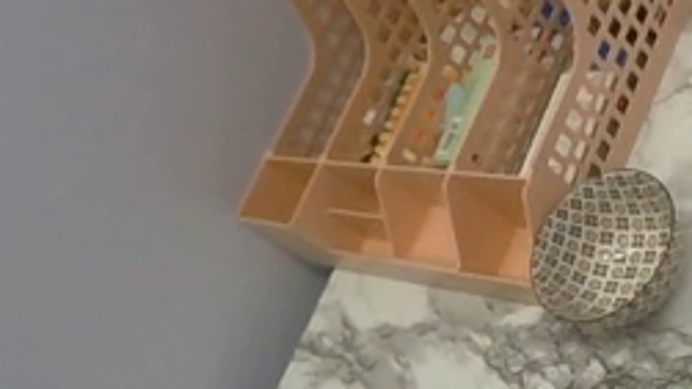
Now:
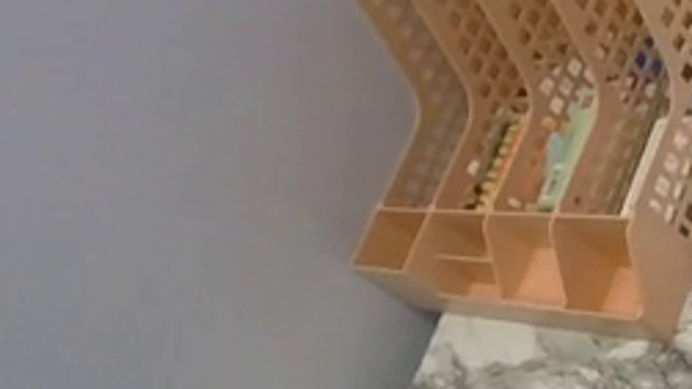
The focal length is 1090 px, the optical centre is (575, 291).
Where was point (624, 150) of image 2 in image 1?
[527, 105]
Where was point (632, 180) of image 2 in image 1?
[533, 138]
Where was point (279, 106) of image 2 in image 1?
[158, 43]
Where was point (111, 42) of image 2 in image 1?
out of view
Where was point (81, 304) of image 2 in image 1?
out of view
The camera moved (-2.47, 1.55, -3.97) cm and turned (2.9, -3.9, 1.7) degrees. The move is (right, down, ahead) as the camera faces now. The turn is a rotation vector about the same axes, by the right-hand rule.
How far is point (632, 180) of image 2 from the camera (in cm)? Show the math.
Same point in image 1: (533, 138)
Lens distortion: small
With the camera's turn undone = (533, 138) rotated by (-2.9, 3.9, -1.7) degrees = (604, 194)
Parallax in x = 604 - 632 = -28 px
Pixels from centre = 604 - 575 = 29 px
Depth = (focal length * move right - pixels from centre * move ahead) / parallax = (1090 * (-2.47) - 29 * (-3.97)) / (-28) = (-2692.3 - (-115.13)) / (-28) = -2577.17 / (-28) = 92.0 cm
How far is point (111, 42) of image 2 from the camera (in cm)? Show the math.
Same point in image 1: out of view, so can't triangulate
Depth ~ 85.0 cm
